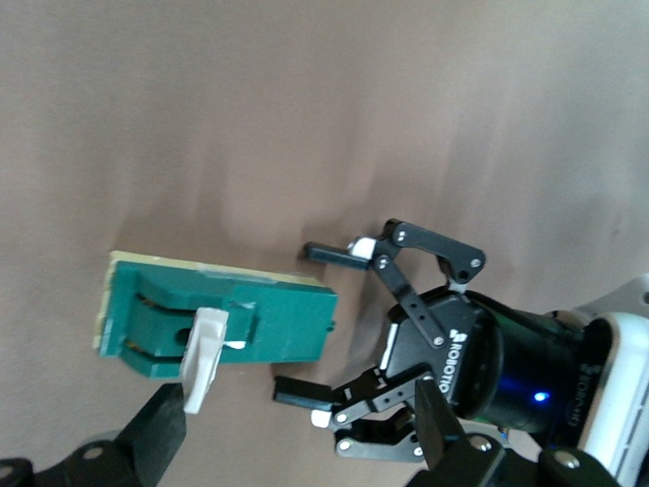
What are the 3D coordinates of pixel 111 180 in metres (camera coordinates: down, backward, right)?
(-0.030, -0.180, -0.100)

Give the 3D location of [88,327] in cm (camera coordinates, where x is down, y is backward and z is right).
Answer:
(4.0, -19.1, -11.7)

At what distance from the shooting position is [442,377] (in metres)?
0.234

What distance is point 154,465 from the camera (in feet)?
0.402

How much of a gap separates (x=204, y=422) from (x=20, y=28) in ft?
0.706

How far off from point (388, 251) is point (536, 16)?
9.30 inches

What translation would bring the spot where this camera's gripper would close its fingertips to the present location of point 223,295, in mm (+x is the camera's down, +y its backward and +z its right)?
(-37, -9, -35)

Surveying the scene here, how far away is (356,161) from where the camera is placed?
249 millimetres

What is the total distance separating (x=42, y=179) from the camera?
0.166 m

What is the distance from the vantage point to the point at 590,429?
187mm

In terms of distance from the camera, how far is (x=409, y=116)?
0.859ft

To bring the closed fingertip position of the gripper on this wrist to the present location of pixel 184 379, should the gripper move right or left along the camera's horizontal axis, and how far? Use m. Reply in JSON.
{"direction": "left", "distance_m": 0.046}

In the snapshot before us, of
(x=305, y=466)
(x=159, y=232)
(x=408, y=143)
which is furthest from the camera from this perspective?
(x=305, y=466)

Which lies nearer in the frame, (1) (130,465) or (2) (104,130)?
(1) (130,465)

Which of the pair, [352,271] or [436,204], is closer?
[352,271]

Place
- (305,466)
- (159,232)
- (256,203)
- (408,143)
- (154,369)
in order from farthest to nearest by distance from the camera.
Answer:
(305,466), (408,143), (256,203), (159,232), (154,369)

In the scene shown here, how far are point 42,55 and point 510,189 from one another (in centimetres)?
33.2

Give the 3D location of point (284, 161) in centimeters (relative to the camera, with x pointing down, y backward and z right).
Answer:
(-4.7, -22.3, -2.4)

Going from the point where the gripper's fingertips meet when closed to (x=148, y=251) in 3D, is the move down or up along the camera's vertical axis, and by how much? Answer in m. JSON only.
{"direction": "up", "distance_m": 0.057}

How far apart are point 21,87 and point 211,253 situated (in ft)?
0.351

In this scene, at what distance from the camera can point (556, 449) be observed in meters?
0.101

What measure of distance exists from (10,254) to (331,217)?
163 millimetres

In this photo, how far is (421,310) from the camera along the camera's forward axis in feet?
0.734

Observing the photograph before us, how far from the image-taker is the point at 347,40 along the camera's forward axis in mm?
224

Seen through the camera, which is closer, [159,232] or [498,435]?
[159,232]

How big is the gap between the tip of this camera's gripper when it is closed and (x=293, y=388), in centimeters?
8.1

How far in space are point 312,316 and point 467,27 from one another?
222 mm
